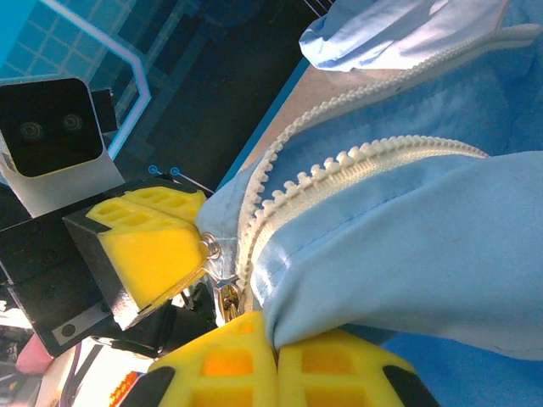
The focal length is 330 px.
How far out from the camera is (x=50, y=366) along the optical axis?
0.953 m

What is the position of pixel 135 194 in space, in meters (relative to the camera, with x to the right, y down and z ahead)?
(-0.067, -0.006, 0.162)

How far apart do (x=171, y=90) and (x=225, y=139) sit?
0.143m

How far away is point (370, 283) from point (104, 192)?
15.6 cm

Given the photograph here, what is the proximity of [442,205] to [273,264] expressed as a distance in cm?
4.2

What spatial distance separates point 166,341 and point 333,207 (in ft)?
1.260

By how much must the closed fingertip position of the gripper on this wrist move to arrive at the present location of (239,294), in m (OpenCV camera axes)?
(-0.012, -0.007, 0.011)

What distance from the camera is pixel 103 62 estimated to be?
57.5 cm

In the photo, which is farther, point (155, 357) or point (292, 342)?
point (155, 357)

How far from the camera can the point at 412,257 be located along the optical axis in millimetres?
74

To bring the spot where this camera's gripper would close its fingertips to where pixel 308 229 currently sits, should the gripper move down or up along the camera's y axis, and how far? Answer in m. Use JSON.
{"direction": "up", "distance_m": 0.029}

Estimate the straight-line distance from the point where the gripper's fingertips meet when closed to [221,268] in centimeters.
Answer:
3.4

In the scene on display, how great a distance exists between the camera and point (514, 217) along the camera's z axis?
0.242ft

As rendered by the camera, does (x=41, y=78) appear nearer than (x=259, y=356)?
No

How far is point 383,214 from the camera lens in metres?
0.077

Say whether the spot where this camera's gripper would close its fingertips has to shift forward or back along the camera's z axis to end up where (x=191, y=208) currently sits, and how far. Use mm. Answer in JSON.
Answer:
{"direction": "forward", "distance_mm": 49}

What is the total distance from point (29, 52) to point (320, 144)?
62.2 centimetres

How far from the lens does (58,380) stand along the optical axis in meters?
0.832

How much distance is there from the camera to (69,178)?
6.77 inches

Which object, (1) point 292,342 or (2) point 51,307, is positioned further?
(2) point 51,307

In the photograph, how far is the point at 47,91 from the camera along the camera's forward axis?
0.155m

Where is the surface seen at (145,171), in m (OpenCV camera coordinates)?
(-0.258, -0.071, 0.671)

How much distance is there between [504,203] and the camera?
2.97 inches

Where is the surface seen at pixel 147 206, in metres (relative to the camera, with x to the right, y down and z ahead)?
(-0.055, 0.000, 0.146)

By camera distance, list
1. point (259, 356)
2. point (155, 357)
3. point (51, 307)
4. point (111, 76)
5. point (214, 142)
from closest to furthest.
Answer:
point (259, 356) < point (51, 307) < point (155, 357) < point (111, 76) < point (214, 142)

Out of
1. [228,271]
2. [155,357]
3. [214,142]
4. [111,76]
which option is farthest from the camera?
[214,142]
